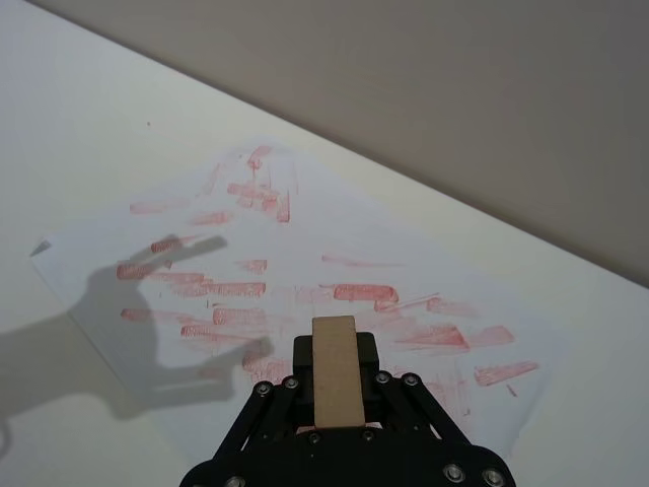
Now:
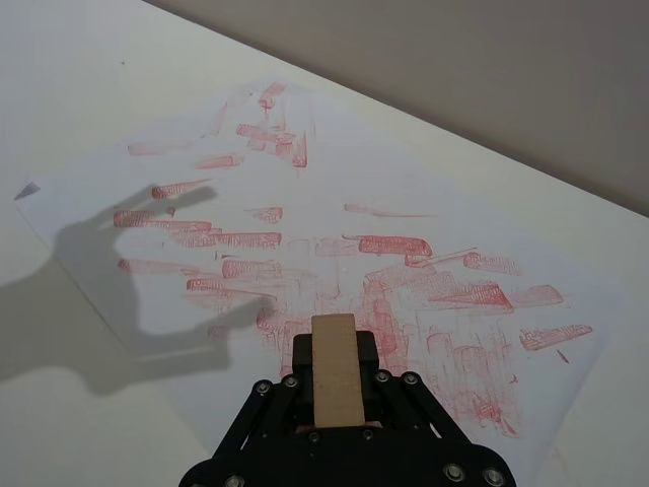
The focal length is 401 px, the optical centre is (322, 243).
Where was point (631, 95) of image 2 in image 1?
[565, 161]
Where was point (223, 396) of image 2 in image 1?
[212, 430]
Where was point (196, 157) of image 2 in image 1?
[191, 215]
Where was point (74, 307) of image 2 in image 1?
[82, 353]
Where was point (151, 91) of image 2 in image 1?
[152, 154]
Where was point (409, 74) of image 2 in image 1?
[381, 136]
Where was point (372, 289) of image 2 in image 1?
hidden
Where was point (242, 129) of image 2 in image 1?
[232, 188]
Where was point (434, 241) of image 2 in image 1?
[400, 288]
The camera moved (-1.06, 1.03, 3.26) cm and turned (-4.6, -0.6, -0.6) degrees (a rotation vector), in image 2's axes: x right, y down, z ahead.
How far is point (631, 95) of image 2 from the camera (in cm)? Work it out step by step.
Match in image 1: (565, 161)
Lens distortion: small
Without the rotation = (565, 161) rotated by (4.6, 0.6, 0.6) degrees = (577, 129)
Parallax in x = 577 - 631 = -54 px
Pixels from centre = 577 - 322 = 255 px
Depth = (focal length · move right - pixels from centre · move ahead) / parallax = (401 · (-1.06) - 255 · 3.26) / (-54) = (-425.06 - 831.3) / (-54) = -1256.36 / (-54) = 23.3 cm
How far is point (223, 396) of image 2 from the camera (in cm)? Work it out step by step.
Match in image 1: (212, 430)
Lens distortion: small
Without the rotation = (212, 430) rotated by (4.6, 0.6, 0.6) degrees = (218, 391)
Parallax in x = 218 - 223 = -5 px, too small to triangulate
Depth ≈ 17.3 cm
